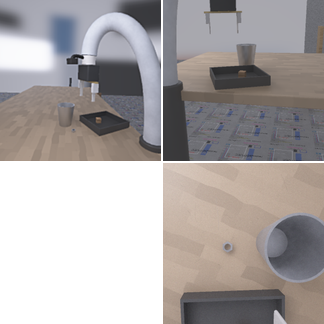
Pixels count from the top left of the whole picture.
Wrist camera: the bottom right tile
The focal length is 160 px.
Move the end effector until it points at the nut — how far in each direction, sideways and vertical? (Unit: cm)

1.8 centimeters to the right and 4.5 centimeters up

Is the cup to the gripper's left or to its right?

right

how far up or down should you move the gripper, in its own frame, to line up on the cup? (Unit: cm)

5.0 centimeters up

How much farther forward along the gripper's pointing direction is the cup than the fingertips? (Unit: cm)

11.3 centimeters

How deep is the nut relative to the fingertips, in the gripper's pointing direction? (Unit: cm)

13.6 centimeters

